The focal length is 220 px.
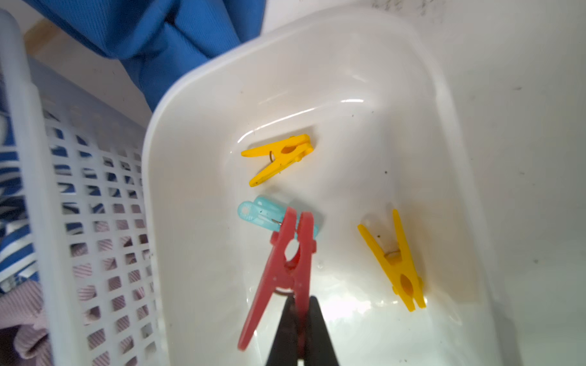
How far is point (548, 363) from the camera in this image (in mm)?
111

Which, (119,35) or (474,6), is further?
(119,35)

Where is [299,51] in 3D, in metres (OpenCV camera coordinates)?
(0.003, -0.064, 0.113)

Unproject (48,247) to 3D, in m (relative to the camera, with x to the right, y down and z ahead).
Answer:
(-0.104, 0.026, 0.095)

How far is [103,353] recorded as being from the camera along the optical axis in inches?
4.09

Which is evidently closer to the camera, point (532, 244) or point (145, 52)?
point (532, 244)

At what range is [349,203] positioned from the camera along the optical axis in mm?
151

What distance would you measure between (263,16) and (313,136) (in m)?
0.11

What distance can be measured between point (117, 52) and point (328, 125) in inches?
6.27

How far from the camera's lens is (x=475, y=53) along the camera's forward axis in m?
0.13

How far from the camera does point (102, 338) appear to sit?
0.346 ft

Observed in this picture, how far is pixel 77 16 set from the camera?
0.457 feet

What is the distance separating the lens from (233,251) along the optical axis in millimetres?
176

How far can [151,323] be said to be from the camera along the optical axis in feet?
0.44

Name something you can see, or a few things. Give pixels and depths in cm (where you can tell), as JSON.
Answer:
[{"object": "red clothespin", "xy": [285, 263]}, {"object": "white tub", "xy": [149, 152], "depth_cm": 12.8}, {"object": "teal clothespin", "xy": [257, 213], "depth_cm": 15.6}]

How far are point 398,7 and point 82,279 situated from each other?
235mm

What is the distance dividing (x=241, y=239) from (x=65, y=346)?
0.10 m

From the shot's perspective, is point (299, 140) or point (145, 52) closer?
point (299, 140)
